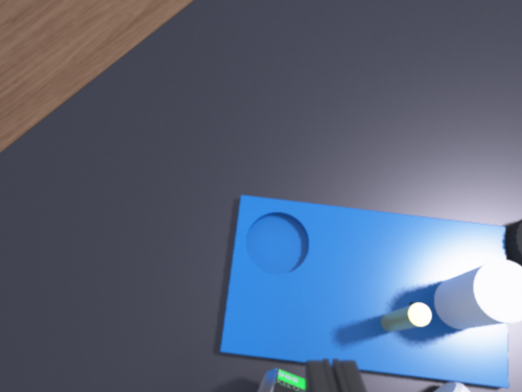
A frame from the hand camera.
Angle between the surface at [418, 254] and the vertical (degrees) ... 90
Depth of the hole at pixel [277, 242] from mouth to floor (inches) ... 0.3
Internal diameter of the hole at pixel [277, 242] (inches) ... 1.7
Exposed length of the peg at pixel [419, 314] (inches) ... 2.4
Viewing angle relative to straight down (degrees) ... 17
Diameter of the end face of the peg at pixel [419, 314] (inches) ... 0.5
